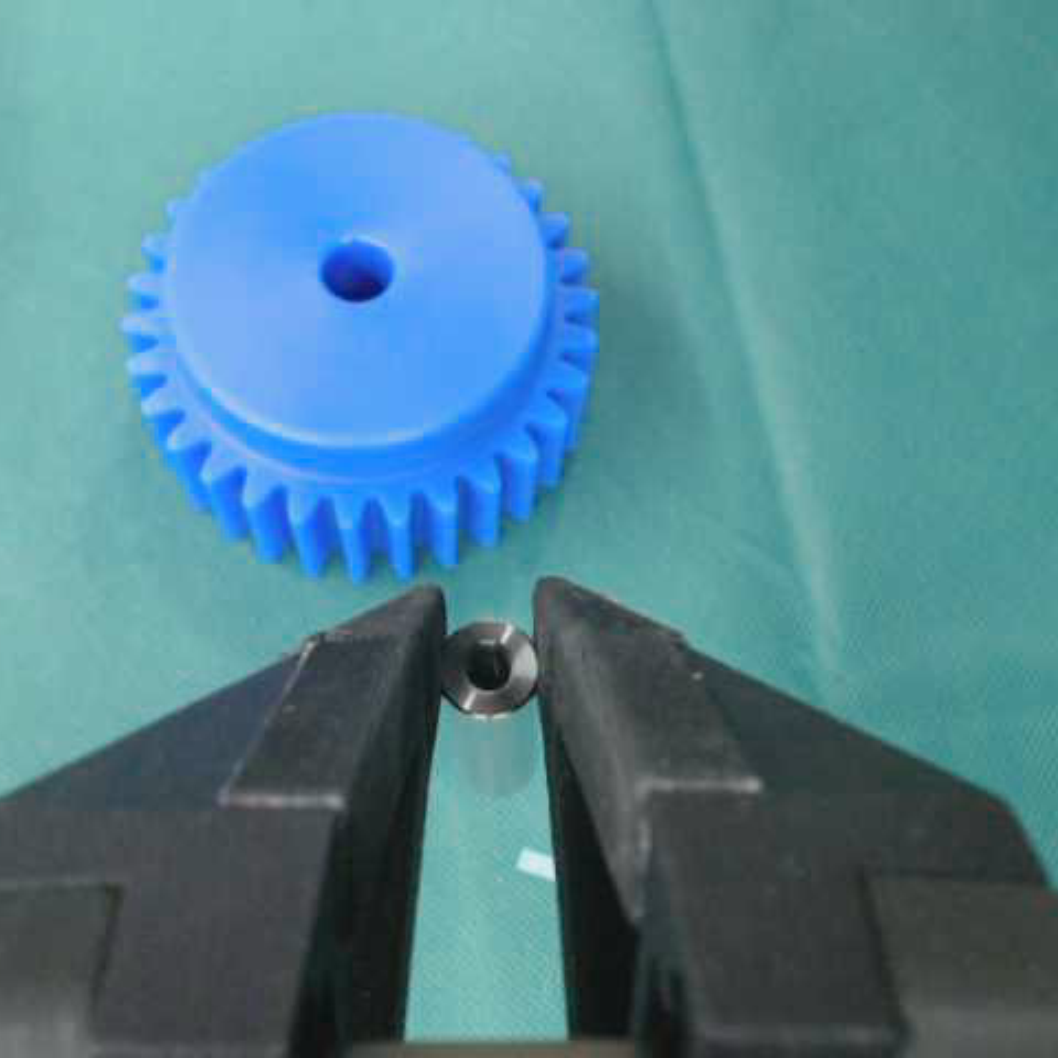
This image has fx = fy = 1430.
how wide would u say the gear at (358, 329) is
=> 83 millimeters
How far is the gear at (358, 329) from where the picture was taken?
=> 251 millimeters
